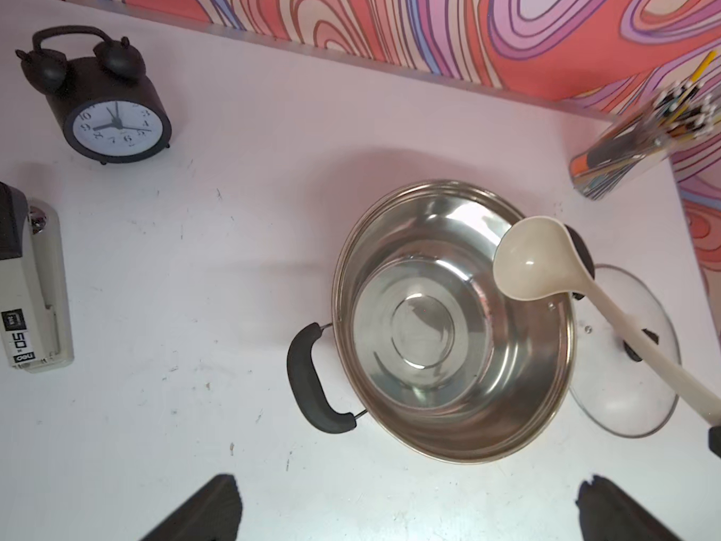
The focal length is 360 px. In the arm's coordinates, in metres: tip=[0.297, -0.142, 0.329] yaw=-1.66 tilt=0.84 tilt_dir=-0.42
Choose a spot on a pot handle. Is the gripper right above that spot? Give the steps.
Pot handle: pixel (332, 422)
Spot straight below the gripper: (309, 439)
Gap right in the image ≈ 0.006 m
Gap up in the image ≈ 0.017 m
Image right, in the arm's axes = (cos(yaw), sin(yaw)) = (cos(-1.66), sin(-1.66)) = (-0.089, -0.996)
Image up, in the arm's axes = (-sin(yaw), cos(yaw)) = (0.996, -0.089)
Move = gap right * image right + gap up * image up = 0.006 * (-0.089, -0.996) + 0.017 * (0.996, -0.089) = (0.016, -0.007) m
Goal = tip + move = (0.297, -0.142) + (0.016, -0.007) = (0.313, -0.149) m
Distance to move = sqrt(0.016^2 + (-0.007)^2) = 0.017 m
Lined up (within 0.02 m)? 0.017 < 0.02, so yes
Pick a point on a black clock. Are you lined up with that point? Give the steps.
Black clock: pixel (101, 93)
Spot straight below the gripper: (309, 439)
Gap right in the image ≈ -0.207 m
Gap up in the image ≈ 0.272 m
Image right, in the arm's axes = (cos(yaw), sin(yaw)) = (cos(-1.66), sin(-1.66)) = (-0.089, -0.996)
Image up, in the arm's axes = (-sin(yaw), cos(yaw)) = (0.996, -0.089)
Move = gap right * image right + gap up * image up = -0.207 * (-0.089, -0.996) + 0.272 * (0.996, -0.089) = (0.289, 0.182) m
Goal = tip + move = (0.297, -0.142) + (0.289, 0.182) = (0.586, 0.040) m
Distance to move = sqrt(0.289^2 + 0.182^2) = 0.342 m
Lined up (within 0.02 m)? 0.342 >= 0.02, so no
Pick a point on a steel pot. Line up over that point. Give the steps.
Steel pot: pixel (456, 358)
Spot straight below the gripper: (309, 439)
Gap right in the image ≈ 0.174 m
Gap up in the image ≈ 0.088 m
Image right, in the arm's axes = (cos(yaw), sin(yaw)) = (cos(-1.66), sin(-1.66)) = (-0.089, -0.996)
Image up, in the arm's axes = (-sin(yaw), cos(yaw)) = (0.996, -0.089)
Move = gap right * image right + gap up * image up = 0.174 * (-0.089, -0.996) + 0.088 * (0.996, -0.089) = (0.072, -0.181) m
Goal = tip + move = (0.297, -0.142) + (0.072, -0.181) = (0.369, -0.323) m
Distance to move = sqrt(0.072^2 + (-0.181)^2) = 0.195 m
Lined up before moving (within 0.02 m)? 0.195 >= 0.02, so no
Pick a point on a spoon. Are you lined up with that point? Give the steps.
Spoon: pixel (538, 267)
Spot straight below the gripper: (309, 439)
Gap right in the image ≈ 0.205 m
Gap up in the image ≈ 0.159 m
Image right, in the arm's axes = (cos(yaw), sin(yaw)) = (cos(-1.66), sin(-1.66)) = (-0.089, -0.996)
Image up, in the arm's axes = (-sin(yaw), cos(yaw)) = (0.996, -0.089)
Move = gap right * image right + gap up * image up = 0.205 * (-0.089, -0.996) + 0.159 * (0.996, -0.089) = (0.140, -0.218) m
Goal = tip + move = (0.297, -0.142) + (0.140, -0.218) = (0.437, -0.360) m
Distance to move = sqrt(0.140^2 + (-0.218)^2) = 0.259 m
Lined up (within 0.02 m)? 0.259 >= 0.02, so no
